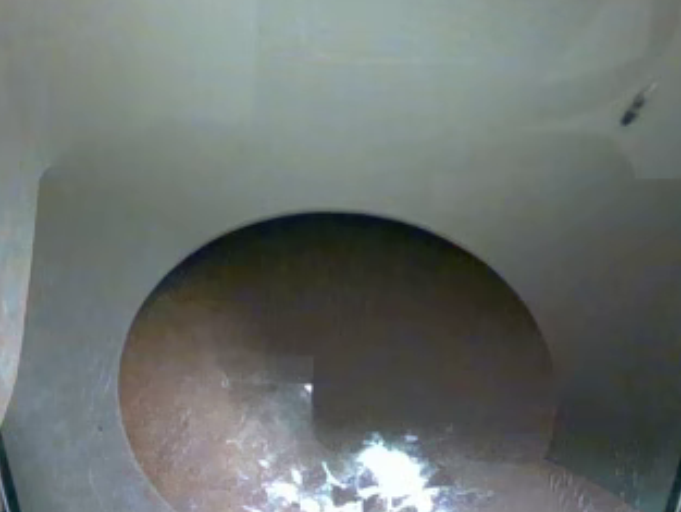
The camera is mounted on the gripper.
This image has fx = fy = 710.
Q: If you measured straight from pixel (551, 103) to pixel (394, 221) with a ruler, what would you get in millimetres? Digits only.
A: 17
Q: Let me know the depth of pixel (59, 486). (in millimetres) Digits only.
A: 80
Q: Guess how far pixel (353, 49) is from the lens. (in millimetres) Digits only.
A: 62
